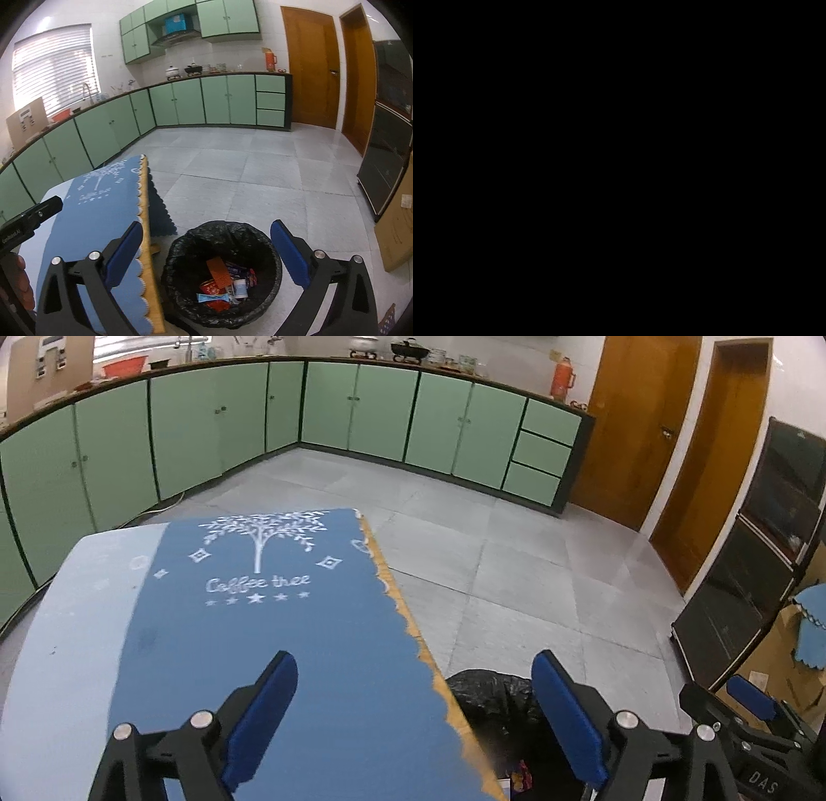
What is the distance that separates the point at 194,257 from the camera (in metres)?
0.494

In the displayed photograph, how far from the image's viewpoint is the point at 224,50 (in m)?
1.920

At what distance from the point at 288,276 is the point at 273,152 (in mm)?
1201

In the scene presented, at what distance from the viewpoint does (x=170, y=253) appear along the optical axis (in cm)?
44.9

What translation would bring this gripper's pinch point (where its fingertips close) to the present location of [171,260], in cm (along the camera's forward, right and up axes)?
(29.9, -10.8, -22.2)

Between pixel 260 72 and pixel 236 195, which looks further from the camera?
pixel 260 72

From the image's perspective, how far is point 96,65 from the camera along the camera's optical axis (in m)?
1.593

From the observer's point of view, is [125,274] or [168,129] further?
[168,129]

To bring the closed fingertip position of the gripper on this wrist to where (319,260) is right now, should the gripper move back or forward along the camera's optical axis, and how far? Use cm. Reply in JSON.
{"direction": "back", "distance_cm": 6.8}

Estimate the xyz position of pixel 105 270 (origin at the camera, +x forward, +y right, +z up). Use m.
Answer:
(0.061, -0.055, -0.051)

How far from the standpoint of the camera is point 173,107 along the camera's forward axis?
2.281 metres

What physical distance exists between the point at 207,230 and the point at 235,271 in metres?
0.225

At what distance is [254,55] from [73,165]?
2.853m

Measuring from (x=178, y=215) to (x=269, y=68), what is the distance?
201.5 cm

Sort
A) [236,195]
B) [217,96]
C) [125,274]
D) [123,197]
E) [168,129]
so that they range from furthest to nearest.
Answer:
[168,129], [217,96], [236,195], [123,197], [125,274]

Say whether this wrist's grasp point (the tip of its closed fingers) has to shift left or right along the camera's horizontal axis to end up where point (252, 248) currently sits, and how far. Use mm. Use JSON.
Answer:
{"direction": "right", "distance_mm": 150}

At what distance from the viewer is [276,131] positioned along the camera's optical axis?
6.272 ft

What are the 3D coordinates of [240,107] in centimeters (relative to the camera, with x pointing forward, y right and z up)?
(193.3, 44.7, 90.8)

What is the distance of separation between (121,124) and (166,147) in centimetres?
77.6

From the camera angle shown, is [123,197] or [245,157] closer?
[123,197]

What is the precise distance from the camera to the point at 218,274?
0.523m

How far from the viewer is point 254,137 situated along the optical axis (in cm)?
181.9

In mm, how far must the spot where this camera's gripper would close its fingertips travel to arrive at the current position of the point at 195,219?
846

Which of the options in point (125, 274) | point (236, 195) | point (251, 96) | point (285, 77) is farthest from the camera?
point (251, 96)

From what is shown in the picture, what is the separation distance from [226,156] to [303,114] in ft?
5.576

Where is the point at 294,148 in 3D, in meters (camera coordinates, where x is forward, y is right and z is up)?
(1.501, 0.938, 0.298)

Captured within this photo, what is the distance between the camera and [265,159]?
4.533 ft
